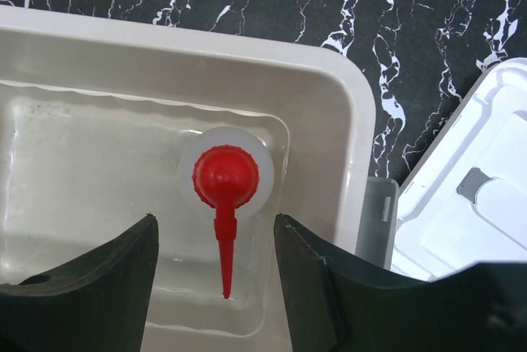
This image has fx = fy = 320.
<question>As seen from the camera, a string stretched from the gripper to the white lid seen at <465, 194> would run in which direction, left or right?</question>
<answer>Right.</answer>
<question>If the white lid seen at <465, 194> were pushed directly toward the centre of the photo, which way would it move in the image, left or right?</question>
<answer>Left.</answer>
